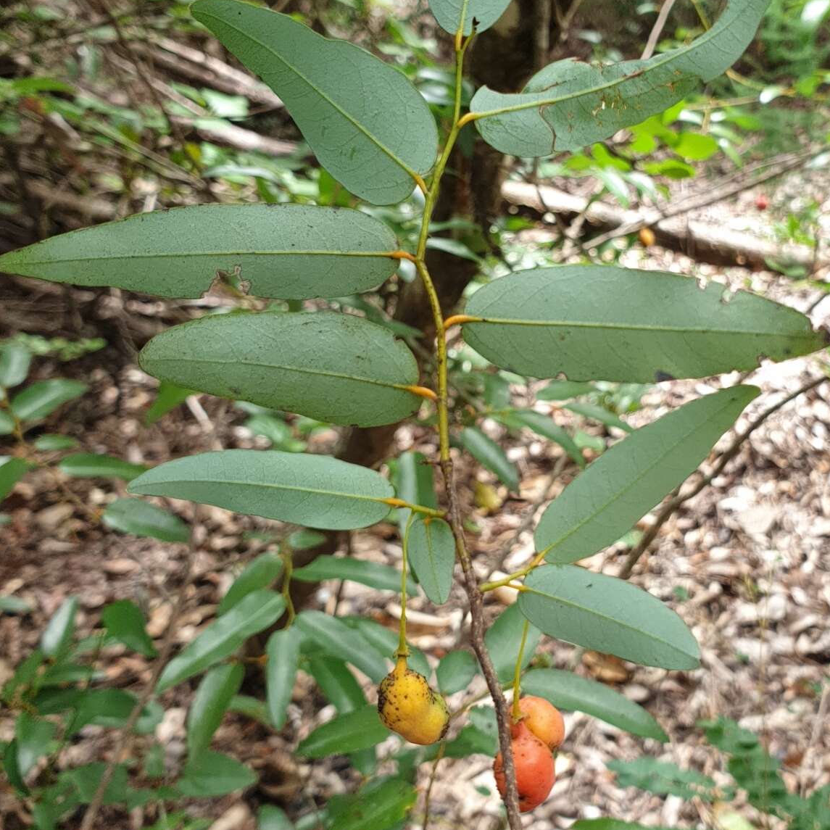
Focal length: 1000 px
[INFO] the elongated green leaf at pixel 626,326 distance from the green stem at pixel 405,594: 6.7 centimetres
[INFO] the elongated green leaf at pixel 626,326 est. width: 1.9 centimetres
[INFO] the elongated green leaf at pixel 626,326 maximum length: 6.1 centimetres
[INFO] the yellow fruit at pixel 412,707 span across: 1.2 centimetres
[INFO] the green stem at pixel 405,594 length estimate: 2.8 centimetres
